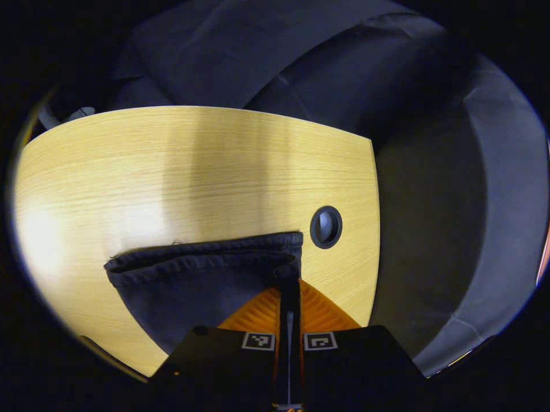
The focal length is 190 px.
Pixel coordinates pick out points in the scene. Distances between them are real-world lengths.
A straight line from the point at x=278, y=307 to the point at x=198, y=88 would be 24.4in long.
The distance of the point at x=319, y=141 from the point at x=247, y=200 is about 5.3in.
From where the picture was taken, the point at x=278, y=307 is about 3.9in away.
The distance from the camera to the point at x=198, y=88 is 16.3in.
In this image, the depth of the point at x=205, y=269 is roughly 5.6in.
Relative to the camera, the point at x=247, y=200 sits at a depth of 6.8in.
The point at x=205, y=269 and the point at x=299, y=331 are 4.0in apart.
